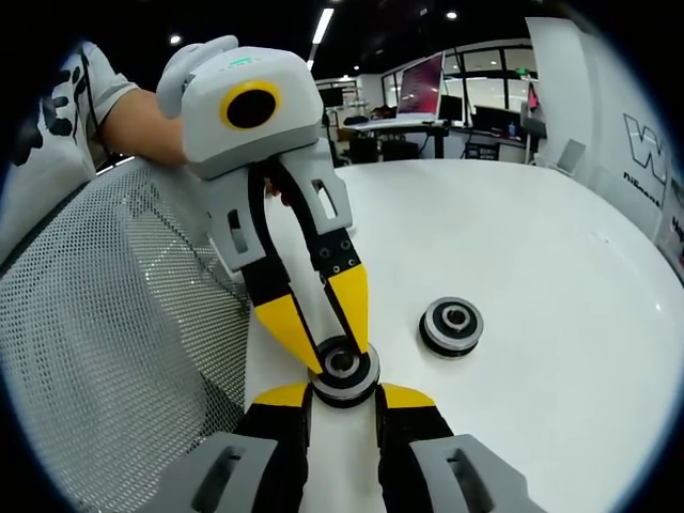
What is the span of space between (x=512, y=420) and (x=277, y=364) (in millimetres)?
160

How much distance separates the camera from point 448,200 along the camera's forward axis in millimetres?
320

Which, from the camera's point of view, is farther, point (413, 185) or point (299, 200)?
point (413, 185)

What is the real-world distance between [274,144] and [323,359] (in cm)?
11.7

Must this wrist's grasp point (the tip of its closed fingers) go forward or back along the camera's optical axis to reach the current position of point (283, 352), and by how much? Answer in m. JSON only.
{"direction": "forward", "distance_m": 0.025}

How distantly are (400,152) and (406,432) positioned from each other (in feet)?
8.828

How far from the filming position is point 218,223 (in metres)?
0.105

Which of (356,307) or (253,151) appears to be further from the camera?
(356,307)

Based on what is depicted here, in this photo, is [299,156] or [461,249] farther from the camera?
[461,249]

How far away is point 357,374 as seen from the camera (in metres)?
0.114

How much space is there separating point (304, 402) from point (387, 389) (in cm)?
4.0

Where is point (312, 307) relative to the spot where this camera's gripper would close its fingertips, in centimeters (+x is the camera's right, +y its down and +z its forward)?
(-2.9, -3.4, 5.6)

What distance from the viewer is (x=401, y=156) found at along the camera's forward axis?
2.248 meters

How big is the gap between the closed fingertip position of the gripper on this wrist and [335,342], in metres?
0.023

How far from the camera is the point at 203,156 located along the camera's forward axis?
73 mm

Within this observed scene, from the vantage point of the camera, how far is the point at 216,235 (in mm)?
105

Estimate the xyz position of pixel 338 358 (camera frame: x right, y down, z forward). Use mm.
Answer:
(-3, 48, 122)

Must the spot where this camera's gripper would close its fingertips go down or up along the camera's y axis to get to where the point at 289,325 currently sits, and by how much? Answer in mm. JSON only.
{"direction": "up", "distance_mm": 36}

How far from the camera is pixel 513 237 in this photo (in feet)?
0.739

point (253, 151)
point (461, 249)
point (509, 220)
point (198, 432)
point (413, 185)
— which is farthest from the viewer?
point (413, 185)

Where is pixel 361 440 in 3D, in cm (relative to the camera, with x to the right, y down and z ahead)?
(1.0, 9.2, 9.9)

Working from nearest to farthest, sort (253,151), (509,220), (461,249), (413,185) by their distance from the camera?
(253,151), (461,249), (509,220), (413,185)

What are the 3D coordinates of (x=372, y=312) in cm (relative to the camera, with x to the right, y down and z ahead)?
(2.2, 3.0, 16.9)

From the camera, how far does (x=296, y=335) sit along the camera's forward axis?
10.8cm

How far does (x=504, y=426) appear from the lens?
8.4 centimetres

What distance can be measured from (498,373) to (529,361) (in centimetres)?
3.0

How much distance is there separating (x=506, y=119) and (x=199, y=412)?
3.200 meters
